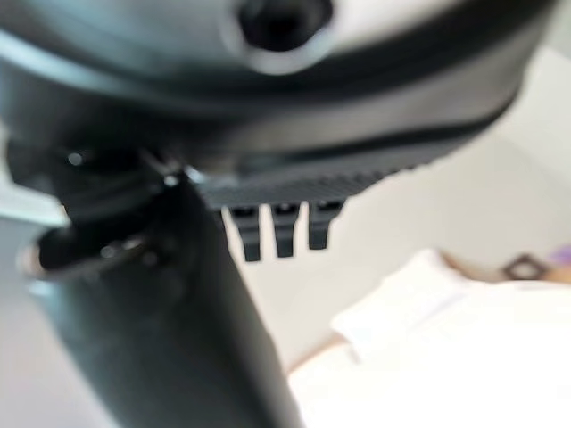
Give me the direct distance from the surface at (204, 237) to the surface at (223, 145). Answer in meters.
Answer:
0.026 meters.
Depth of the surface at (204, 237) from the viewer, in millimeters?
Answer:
73 millimeters.
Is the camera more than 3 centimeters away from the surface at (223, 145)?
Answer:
Yes.
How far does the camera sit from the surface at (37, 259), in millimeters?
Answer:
62 millimeters.
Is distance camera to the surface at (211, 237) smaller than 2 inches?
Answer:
No.
